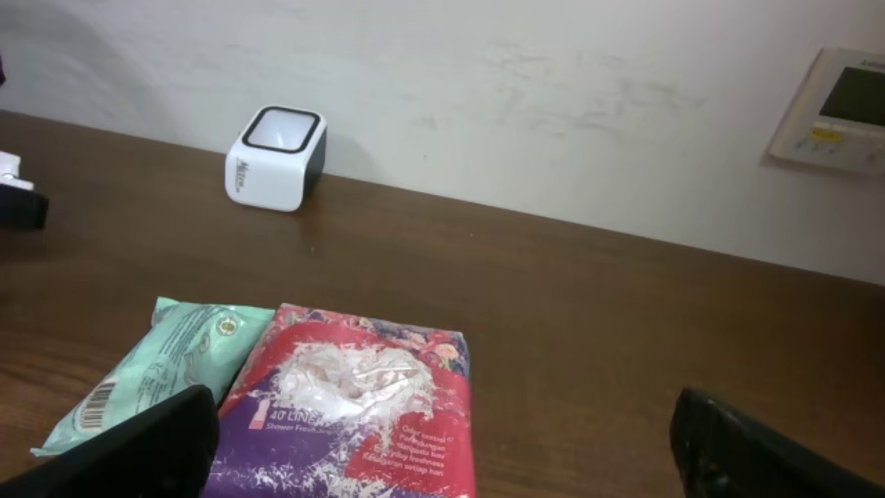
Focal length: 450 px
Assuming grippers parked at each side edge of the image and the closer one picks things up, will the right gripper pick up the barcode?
No.
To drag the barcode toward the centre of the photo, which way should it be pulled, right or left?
Right.
